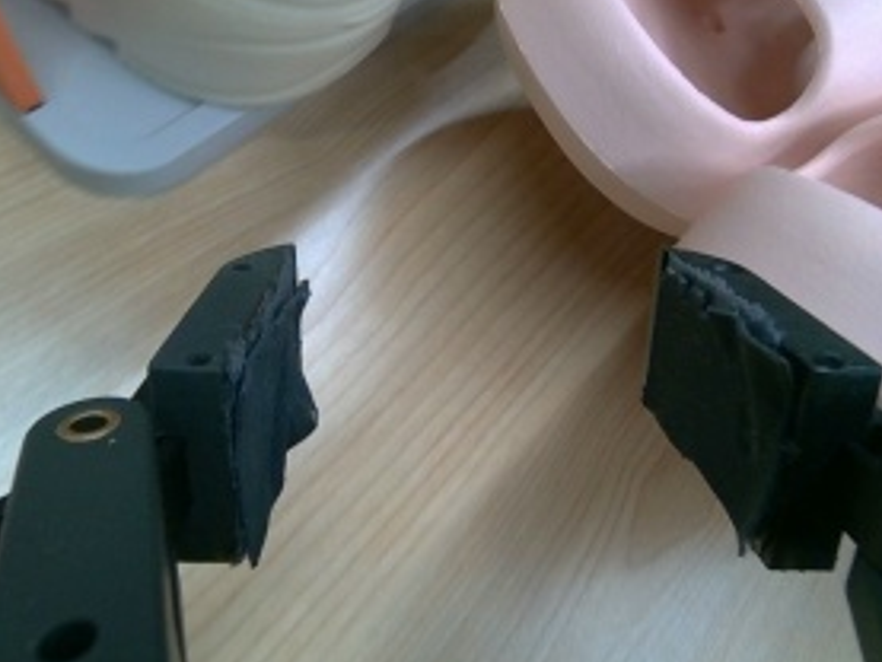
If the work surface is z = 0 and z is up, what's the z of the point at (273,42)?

40 mm

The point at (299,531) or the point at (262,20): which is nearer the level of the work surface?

The point at (299,531)

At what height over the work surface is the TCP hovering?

79 mm

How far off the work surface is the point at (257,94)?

20 mm

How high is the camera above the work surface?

172 mm

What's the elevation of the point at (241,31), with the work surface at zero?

41 mm

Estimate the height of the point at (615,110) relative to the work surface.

62 mm

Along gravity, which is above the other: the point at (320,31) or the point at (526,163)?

The point at (320,31)

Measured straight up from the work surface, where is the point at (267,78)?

27 mm

